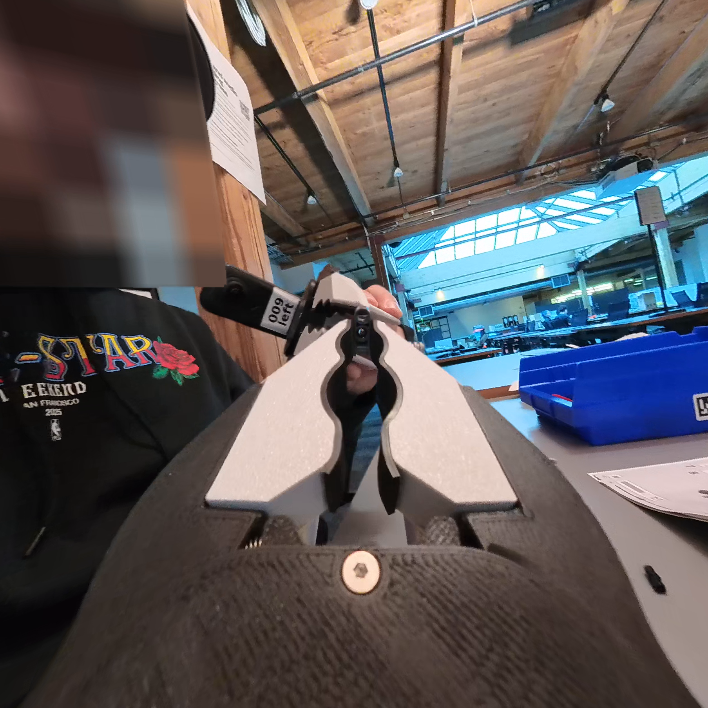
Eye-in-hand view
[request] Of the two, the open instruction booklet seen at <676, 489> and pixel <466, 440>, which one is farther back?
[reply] The open instruction booklet seen at <676, 489>
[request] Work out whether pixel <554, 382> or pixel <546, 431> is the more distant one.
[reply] Pixel <554, 382>
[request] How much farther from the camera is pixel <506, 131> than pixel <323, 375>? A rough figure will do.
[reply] 153 in
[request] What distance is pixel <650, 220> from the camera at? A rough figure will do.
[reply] 106 in
